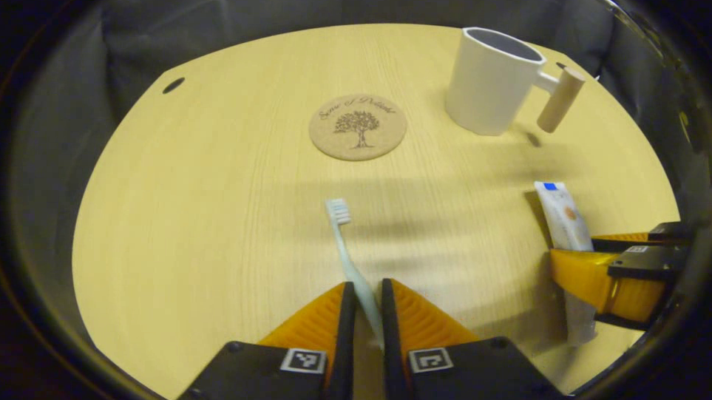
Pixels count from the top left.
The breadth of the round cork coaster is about 9.9 cm.
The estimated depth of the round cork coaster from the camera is 23.4 cm.
